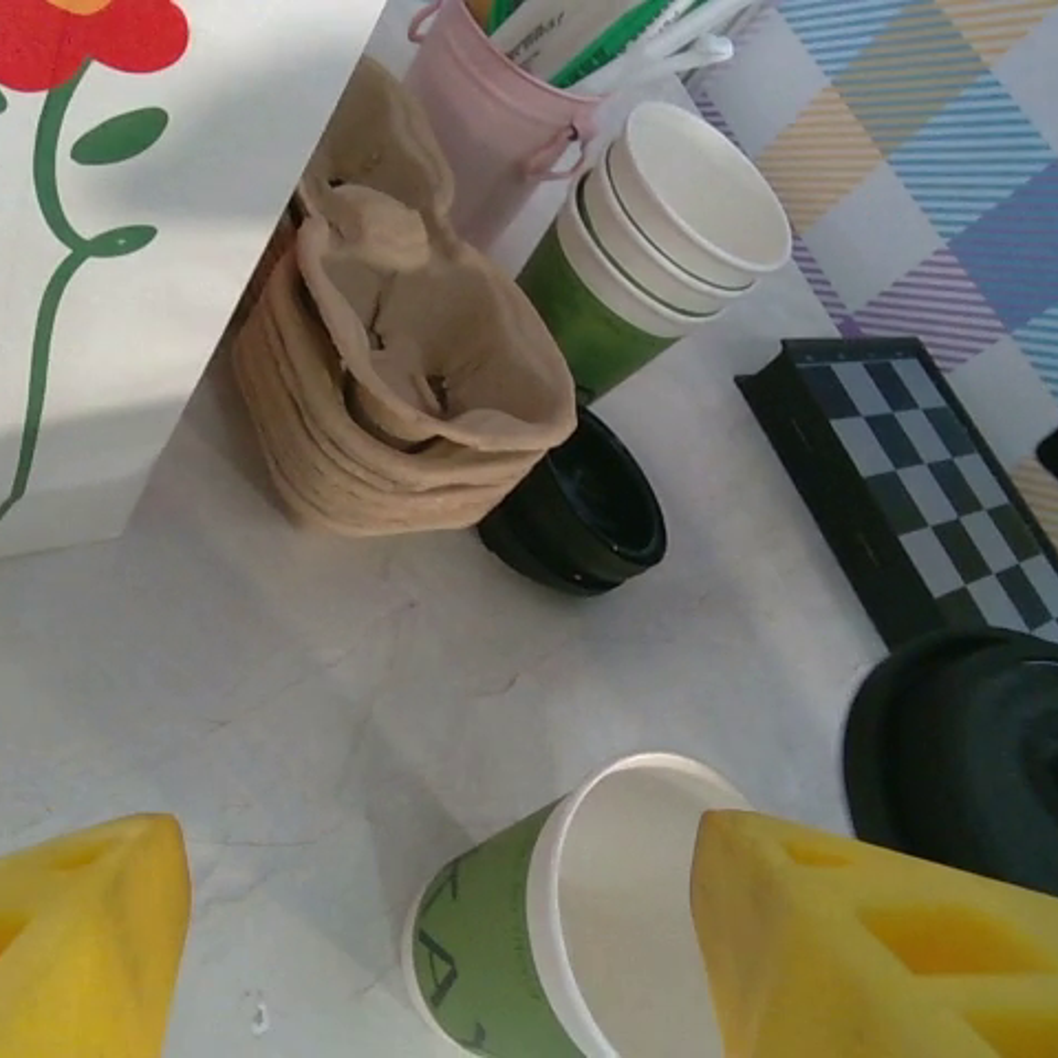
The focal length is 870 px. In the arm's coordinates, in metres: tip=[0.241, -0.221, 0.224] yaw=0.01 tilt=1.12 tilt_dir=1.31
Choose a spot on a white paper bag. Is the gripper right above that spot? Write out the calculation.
White paper bag: at (9, 210)
Where the gripper would land: (76, 1015)
Error right in the image ≈ -0.068 m
Error up in the image ≈ 0.120 m
Image right, in the arm's axes = (cos(yaw), sin(yaw)) = (cos(0.01), sin(0.01)) = (1.000, 0.010)
Image up, in the arm's axes = (-sin(yaw), cos(yaw)) = (-0.010, 1.000)
Move = error right × image right + error up × image up = -0.068 × (1.000, 0.010) + 0.120 × (-0.010, 1.000) = (-0.069, 0.119) m
New position = tip + move = (0.241, -0.221) + (-0.069, 0.119) = (0.172, -0.102) m
Distance to move = √((-0.069)² + 0.119²) = 0.138 m
Lined up (within 0.02 m)? 0.138 ≥ 0.02, so no
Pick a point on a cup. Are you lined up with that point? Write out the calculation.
Cup: at (547, 942)
Where the gripper would land: (76, 1015)
Error right in the image ≈ 0.086 m
Error up in the image ≈ 0.011 m
Image right, in the arm's axes = (cos(yaw), sin(yaw)) = (cos(0.01), sin(0.01)) = (1.000, 0.010)
Image up, in the arm's axes = (-sin(yaw), cos(yaw)) = (-0.010, 1.000)
Move = error right × image right + error up × image up = 0.086 × (1.000, 0.010) + 0.011 × (-0.010, 1.000) = (0.086, 0.012) m
New position = tip + move = (0.241, -0.221) + (0.086, 0.012) = (0.327, -0.209) m
Distance to move = √(0.086² + 0.012²) = 0.087 m
Lined up (within 0.02 m)? 0.087 ≥ 0.02, so no
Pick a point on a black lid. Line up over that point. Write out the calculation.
Black lid: at (995, 743)
Where the gripper would land: (76, 1015)
Error right in the image ≈ 0.132 m
Error up in the image ≈ 0.038 m
Image right, in the arm's axes = (cos(yaw), sin(yaw)) = (cos(0.01), sin(0.01)) = (1.000, 0.010)
Image up, in the arm's axes = (-sin(yaw), cos(yaw)) = (-0.010, 1.000)
Move = error right × image right + error up × image up = 0.132 × (1.000, 0.010) + 0.038 × (-0.010, 1.000) = (0.132, 0.039) m
New position = tip + move = (0.241, -0.221) + (0.132, 0.039) = (0.373, -0.182) m
Distance to move = √(0.132² + 0.039²) = 0.138 m
Lined up before the move (within 0.02 m)? 0.138 ≥ 0.02, so no
